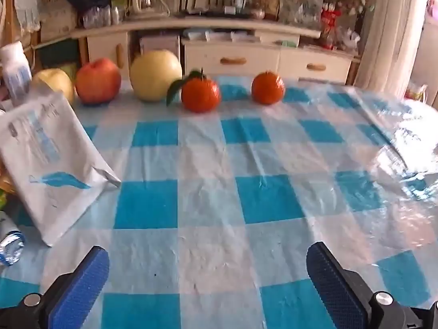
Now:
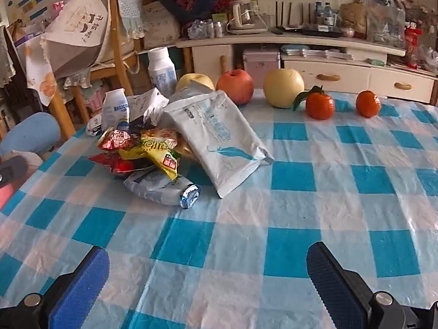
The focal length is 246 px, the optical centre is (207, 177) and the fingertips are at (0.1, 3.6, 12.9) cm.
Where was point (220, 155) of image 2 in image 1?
[45, 186]
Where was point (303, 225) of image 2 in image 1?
[153, 288]
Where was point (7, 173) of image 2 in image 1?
out of view
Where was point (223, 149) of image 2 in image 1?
[50, 176]
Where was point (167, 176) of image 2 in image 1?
out of view
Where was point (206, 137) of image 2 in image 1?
[30, 162]
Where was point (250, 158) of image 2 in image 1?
[83, 185]
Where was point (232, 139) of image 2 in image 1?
[62, 161]
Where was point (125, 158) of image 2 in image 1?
out of view
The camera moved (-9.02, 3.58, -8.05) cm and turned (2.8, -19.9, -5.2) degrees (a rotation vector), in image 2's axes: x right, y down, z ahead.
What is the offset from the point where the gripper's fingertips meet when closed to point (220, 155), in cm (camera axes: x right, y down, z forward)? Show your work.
Same point in image 1: (45, 186)
Lens distortion: too large to triangulate
Depth ~ 30.3 cm
Right of the camera = (x - centre x) * depth / focal length = (220 - 207) * 30.3 / 246 = 1.6 cm
Down from the camera = (y - centre y) * depth / focal length = (155 - 177) * 30.3 / 246 = -2.7 cm
Offset = (right, down, depth) - fingertips = (1.6, -2.7, 30.3) - (0.1, 3.6, 12.9) = (1.5, -6.3, 17.4) cm
Between the fingers? no
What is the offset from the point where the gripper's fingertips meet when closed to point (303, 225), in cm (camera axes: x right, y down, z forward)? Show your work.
Same point in image 1: (153, 288)
Lens distortion: too large to triangulate
Depth ~ 24.1 cm
Right of the camera ~ 10.1 cm
Down from the camera ~ 4.9 cm
Offset = (right, down, depth) - fingertips = (10.1, 4.9, 24.1) - (0.1, 3.6, 12.9) = (10.0, 1.3, 11.2) cm
Between the fingers? no
